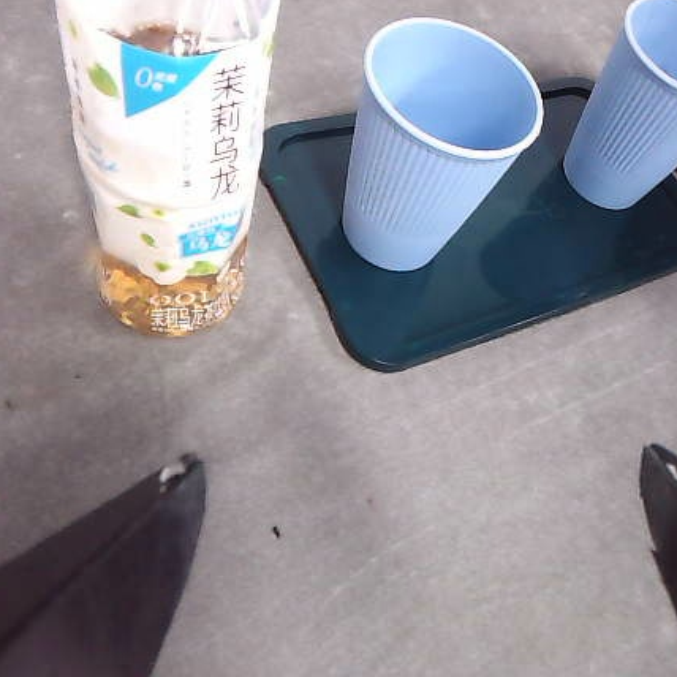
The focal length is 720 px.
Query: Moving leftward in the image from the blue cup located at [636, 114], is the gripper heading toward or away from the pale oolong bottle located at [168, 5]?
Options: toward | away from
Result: toward
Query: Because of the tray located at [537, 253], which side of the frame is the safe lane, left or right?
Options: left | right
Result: left
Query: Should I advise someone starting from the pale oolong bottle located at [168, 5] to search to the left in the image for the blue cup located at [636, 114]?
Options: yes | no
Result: no
